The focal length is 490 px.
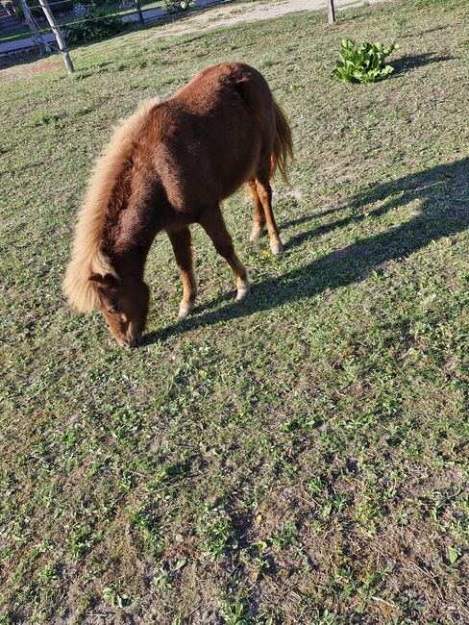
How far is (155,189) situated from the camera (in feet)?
11.6

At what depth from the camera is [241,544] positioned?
2406 mm

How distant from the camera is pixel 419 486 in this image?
2.45m

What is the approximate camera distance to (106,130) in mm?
9164

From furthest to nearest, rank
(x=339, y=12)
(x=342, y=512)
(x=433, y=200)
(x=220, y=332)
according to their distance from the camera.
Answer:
(x=339, y=12) → (x=433, y=200) → (x=220, y=332) → (x=342, y=512)

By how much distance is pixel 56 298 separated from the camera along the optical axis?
190 inches

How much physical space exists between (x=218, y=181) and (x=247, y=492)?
7.85ft

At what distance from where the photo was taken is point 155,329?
411cm

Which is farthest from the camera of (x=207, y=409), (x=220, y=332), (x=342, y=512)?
(x=220, y=332)

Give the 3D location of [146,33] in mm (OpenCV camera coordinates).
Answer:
(-3429, -10886, 19266)

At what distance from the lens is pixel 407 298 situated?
3.69m

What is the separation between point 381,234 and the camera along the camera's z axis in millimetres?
4547

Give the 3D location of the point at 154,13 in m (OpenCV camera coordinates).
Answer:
(-4.05, -15.04, 24.91)

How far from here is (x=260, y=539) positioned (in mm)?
2404

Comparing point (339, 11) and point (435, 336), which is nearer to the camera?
point (435, 336)

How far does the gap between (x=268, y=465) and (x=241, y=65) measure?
3.59m

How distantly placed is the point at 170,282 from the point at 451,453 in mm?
2969

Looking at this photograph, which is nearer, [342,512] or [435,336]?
[342,512]

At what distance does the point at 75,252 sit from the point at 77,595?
2.10 meters

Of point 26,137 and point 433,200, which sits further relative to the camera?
point 26,137

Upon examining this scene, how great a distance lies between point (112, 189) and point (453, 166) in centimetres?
369

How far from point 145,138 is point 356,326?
206 cm

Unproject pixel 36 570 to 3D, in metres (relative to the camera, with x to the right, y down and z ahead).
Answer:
(-1.01, 1.31, 2.51)
